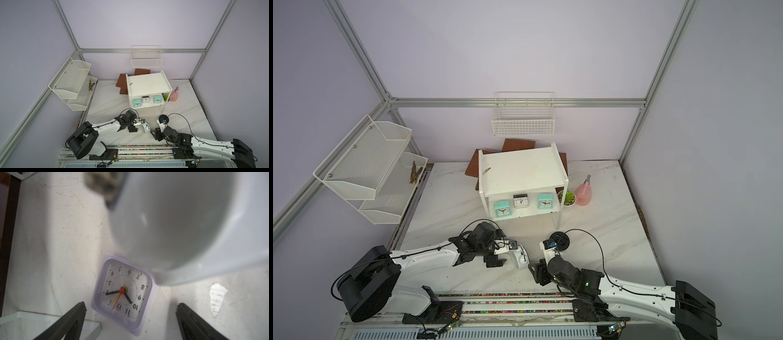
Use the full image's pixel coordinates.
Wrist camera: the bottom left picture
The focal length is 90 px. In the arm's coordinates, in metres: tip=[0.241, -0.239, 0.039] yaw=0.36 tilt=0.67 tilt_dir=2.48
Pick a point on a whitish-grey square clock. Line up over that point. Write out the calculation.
Whitish-grey square clock: pixel (122, 295)
Spot straight below the gripper: (132, 308)
Gap right in the picture ≈ -0.011 m
Gap up in the picture ≈ 0.011 m
Picture right, in the arm's axes = (cos(yaw), sin(yaw)) = (cos(0.36), sin(0.36)) = (0.936, 0.352)
Picture up, in the arm's axes = (-sin(yaw), cos(yaw)) = (-0.352, 0.936)
Move = gap right × picture right + gap up × picture up = -0.011 × (0.936, 0.352) + 0.011 × (-0.352, 0.936) = (-0.014, 0.006) m
Goal = tip + move = (0.241, -0.239) + (-0.014, 0.006) = (0.227, -0.233) m
Distance to move = √((-0.014)² + 0.006²) = 0.015 m
Lined up to begin with (within 0.02 m)? 0.015 < 0.02, so yes
